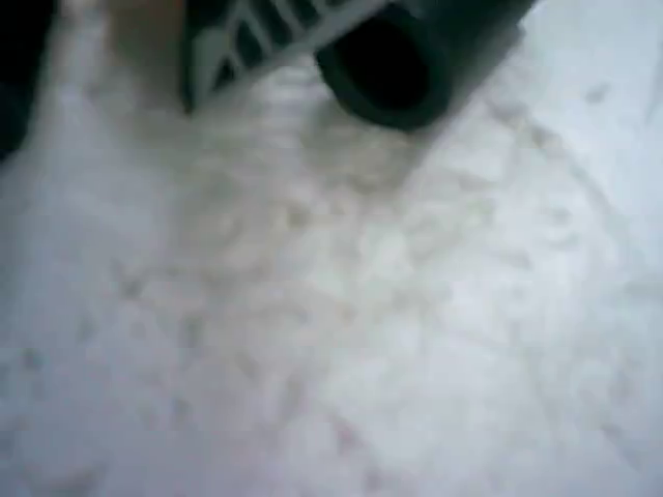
(1) Give the 3D distance separating the point at [79, 145] and the point at [113, 168]. Measure in centimetres. Return JSON.
Solution: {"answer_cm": 1.0}
(2) What is the distance between the camera and the point at [113, 168]? Measure in centimetres. Return JSON.
Solution: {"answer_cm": 12.4}
(3) How far is the point at [93, 99] away from the point at [111, 164]? Measure in centimetres. Return JSON.
Solution: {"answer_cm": 1.6}
(4) Checking: how far is the point at [111, 164] from my camera right now? Measure in centimetres. Return JSON.
Solution: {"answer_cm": 12.4}
(5) How far does the camera sit from the point at [93, 99]? Measure in centimetres. Return JSON.
Solution: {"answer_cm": 11.6}
(6) How far away from the viewer does the point at [89, 154] sit? Measure in centimetres. Return JSON.
Solution: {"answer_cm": 12.3}
(7) Depth of the point at [79, 145] from the viewer? Measure in centimetres. Return JSON.
Solution: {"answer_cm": 12.1}
